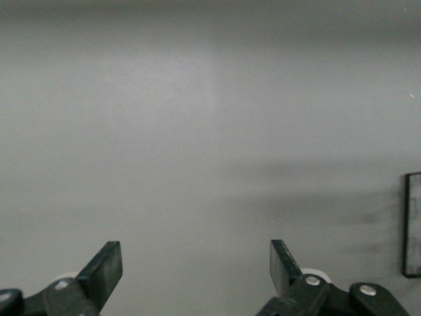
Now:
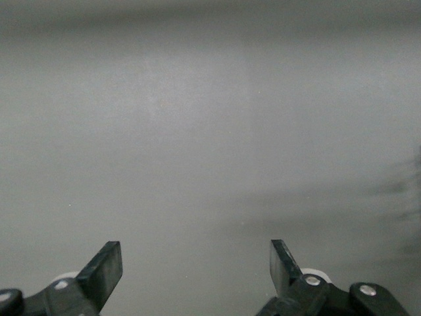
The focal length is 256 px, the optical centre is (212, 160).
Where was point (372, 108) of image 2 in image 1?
[351, 130]
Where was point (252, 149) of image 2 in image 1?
[214, 165]
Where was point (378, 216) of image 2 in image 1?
[345, 246]
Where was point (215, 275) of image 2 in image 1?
[170, 290]
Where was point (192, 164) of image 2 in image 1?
[150, 176]
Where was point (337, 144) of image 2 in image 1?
[308, 167]
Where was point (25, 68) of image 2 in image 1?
out of view
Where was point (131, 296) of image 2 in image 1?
hidden
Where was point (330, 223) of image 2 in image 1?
[293, 248]
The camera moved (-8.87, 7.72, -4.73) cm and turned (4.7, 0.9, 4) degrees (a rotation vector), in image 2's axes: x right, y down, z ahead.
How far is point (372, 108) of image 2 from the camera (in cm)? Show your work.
Same point in image 1: (351, 130)
Lens distortion: small
Without the rotation = (351, 130) rotated by (-4.7, -0.9, -4) degrees = (343, 142)
Parallax in y = 142 - 108 = 34 px
Pixels from centre = 142 - 160 = -18 px
Depth = (focal length * move down - pixels from centre * move ahead) / parallax = (256 * 7.72 - (-18) * (-4.73)) / 34 = (1976.32 - 85.14) / 34 = 1891.18 / 34 = 55.6 cm
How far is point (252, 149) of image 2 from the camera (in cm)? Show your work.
Same point in image 1: (214, 165)
Lens distortion: small
Without the rotation = (214, 165) rotated by (-4.7, -0.9, -4) degrees = (211, 186)
Parallax in x = 211 - 252 = -41 px
Pixels from centre = 211 - 212 = -1 px
Depth = (focal length * move right - pixels from centre * move ahead) / parallax = (256 * (-8.87) - (-1) * (-4.73)) / (-41) = (-2270.72 - 4.73) / (-41) = -2275.45 / (-41) = 55.5 cm
